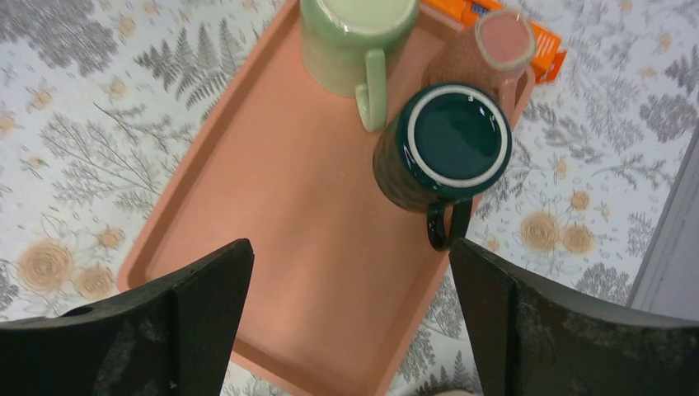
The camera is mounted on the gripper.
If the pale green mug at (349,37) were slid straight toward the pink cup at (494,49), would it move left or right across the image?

right

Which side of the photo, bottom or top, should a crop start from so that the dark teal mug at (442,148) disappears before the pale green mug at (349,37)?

bottom

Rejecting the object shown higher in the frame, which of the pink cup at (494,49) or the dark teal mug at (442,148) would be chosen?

the dark teal mug

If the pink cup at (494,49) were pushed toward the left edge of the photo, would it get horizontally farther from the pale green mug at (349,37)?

no

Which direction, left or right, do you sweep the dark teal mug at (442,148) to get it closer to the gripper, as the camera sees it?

left

